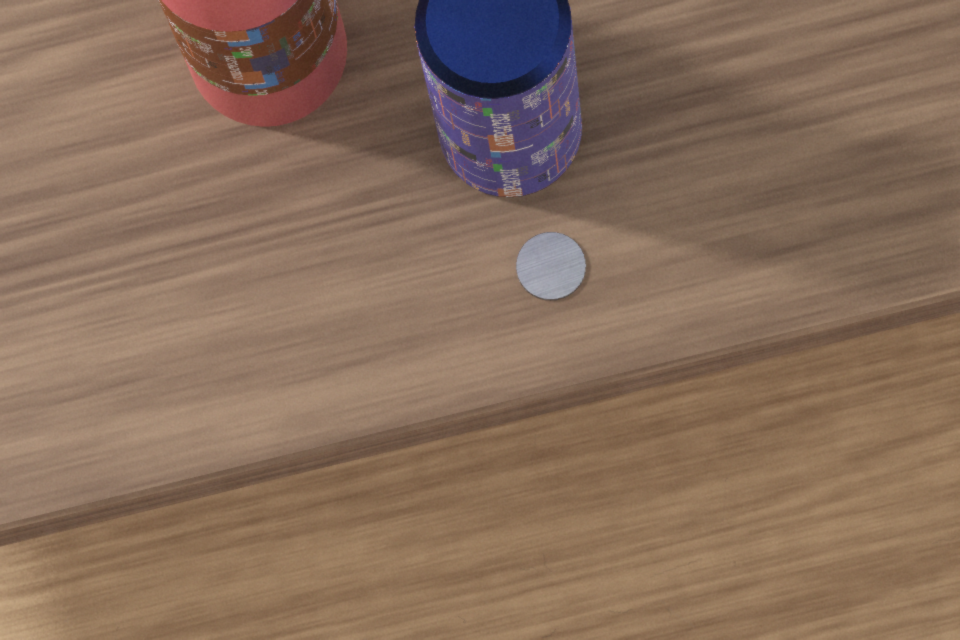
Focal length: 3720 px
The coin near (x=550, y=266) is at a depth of 1.37 m.
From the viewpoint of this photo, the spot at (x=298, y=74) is 1.34 m away.
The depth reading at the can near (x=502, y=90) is 1.25 m.
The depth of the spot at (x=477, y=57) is 1.25 m.
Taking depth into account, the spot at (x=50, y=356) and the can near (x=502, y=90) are 0.23 m apart.
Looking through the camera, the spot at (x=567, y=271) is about 1.37 m away.
